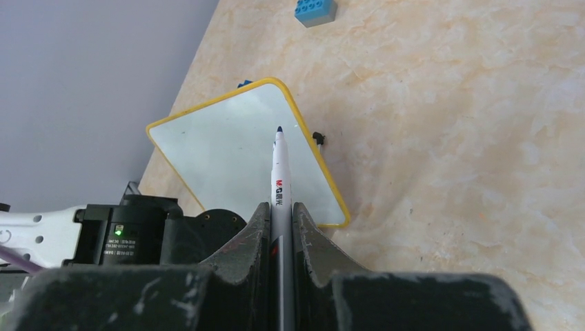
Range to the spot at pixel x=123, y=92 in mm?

807 mm

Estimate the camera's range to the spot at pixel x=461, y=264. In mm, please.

319 mm

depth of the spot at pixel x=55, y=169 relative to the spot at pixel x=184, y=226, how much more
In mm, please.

543 mm

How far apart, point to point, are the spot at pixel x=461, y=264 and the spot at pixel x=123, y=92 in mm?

864 mm

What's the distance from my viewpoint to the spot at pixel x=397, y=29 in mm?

440 mm

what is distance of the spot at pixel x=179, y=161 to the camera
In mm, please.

472 mm

